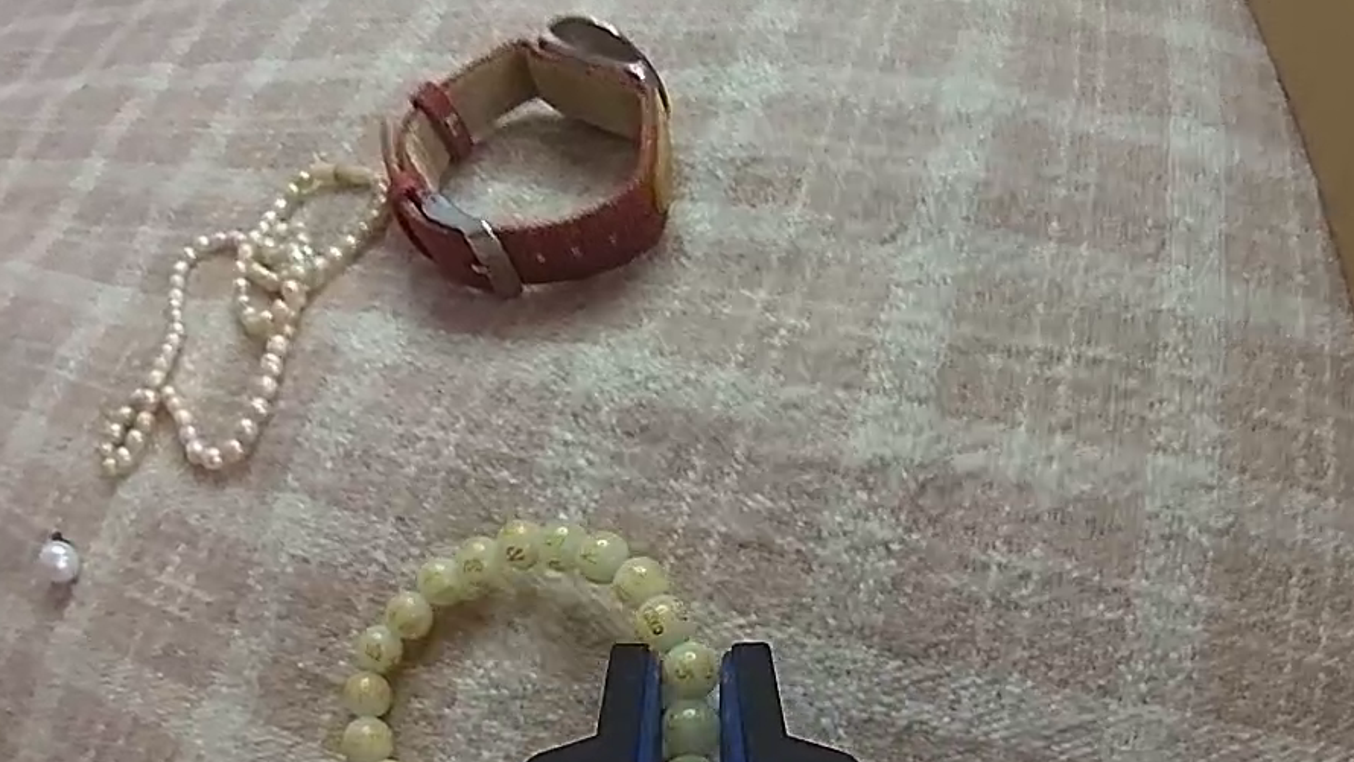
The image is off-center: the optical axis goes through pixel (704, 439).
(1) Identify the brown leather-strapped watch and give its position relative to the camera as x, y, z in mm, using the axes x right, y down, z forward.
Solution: (-21, -73, 178)
